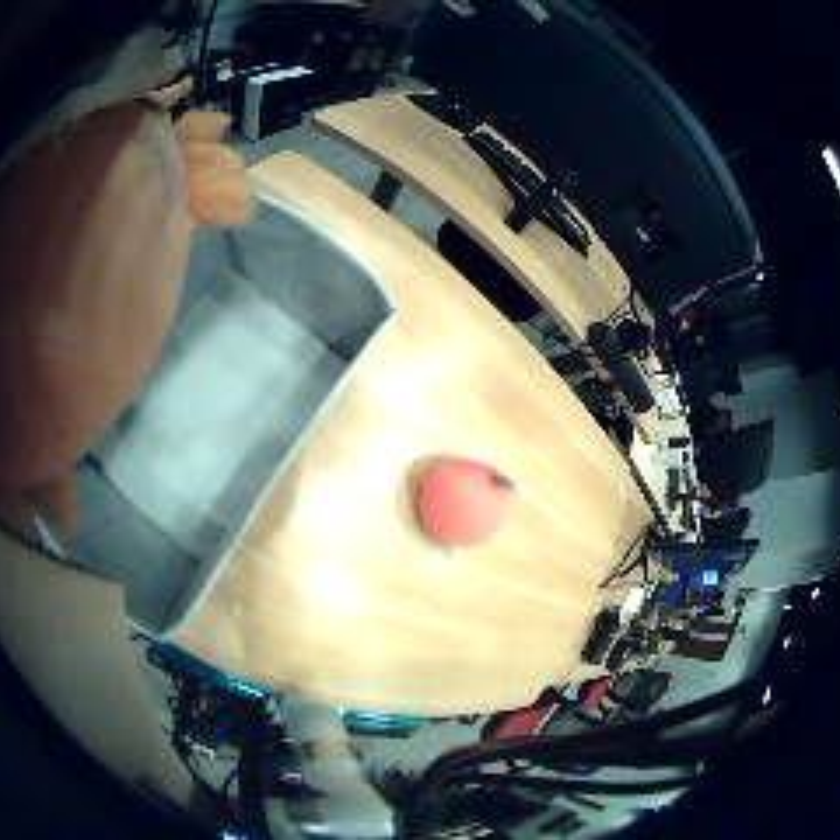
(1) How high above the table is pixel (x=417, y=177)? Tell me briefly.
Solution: Relative to the table, the height of pixel (x=417, y=177) is 0.064 metres.
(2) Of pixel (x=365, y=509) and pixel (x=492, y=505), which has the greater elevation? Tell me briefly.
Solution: Of pixel (x=365, y=509) and pixel (x=492, y=505), pixel (x=492, y=505) is higher.
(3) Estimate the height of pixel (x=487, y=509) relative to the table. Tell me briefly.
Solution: Pixel (x=487, y=509) is 0.092 metres above the table.
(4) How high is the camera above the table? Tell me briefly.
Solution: The lens's height over the table is 0.344 metres.
